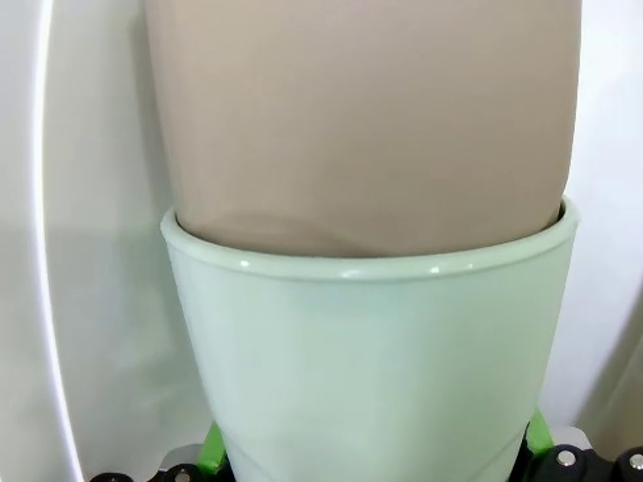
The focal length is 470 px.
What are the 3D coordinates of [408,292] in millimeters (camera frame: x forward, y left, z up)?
(65, -12, -7)

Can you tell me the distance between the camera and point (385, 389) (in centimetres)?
7.1

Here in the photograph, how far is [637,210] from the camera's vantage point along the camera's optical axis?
0.728 ft

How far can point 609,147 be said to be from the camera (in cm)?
22.4

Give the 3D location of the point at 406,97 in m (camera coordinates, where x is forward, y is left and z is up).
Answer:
(0.061, -0.011, 0.019)

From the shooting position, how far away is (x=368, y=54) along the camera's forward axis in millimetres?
59

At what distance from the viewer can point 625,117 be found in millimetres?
218

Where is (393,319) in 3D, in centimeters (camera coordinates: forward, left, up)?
(6.6, -1.0, -1.1)

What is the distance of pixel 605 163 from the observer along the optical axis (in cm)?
22.5

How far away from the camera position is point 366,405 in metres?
0.07

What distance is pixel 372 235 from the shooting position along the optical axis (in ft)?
0.22

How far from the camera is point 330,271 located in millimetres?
64
